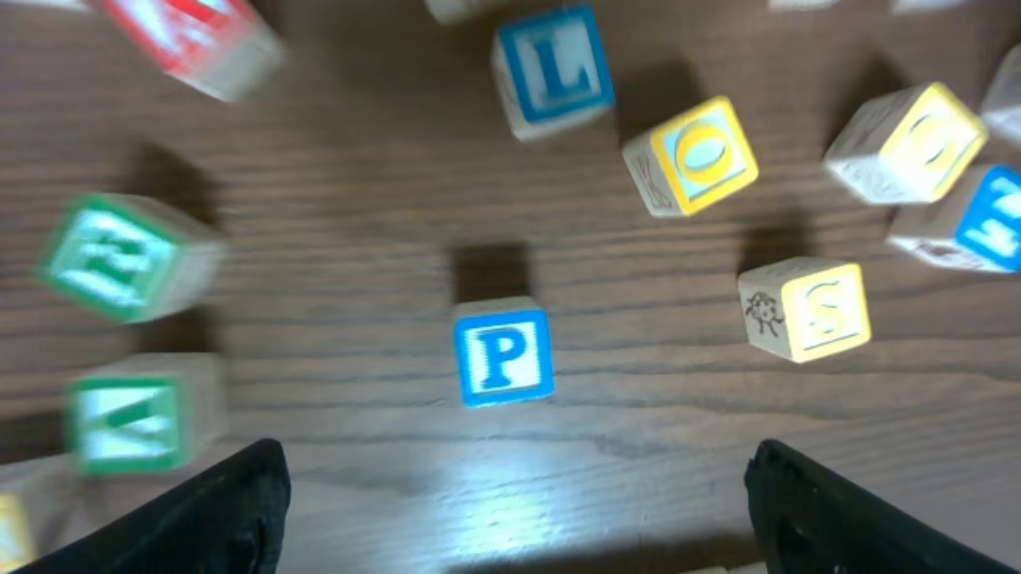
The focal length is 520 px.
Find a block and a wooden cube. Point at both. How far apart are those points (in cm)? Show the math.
Block: at (689, 160), depth ≈ 16.8 cm
Wooden cube: at (913, 137), depth ≈ 17.6 cm
Difference in the image plane ≈ 8.1 cm
Depth difference = 17.6 - 16.8 = 0.8 cm
Straight-line distance = √(difference in the image plane² + depth difference²) = √(8.1² + 0.8²) = 8.1 cm
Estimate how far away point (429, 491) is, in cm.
20.4
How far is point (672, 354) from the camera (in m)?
0.208
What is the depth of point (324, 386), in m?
0.194
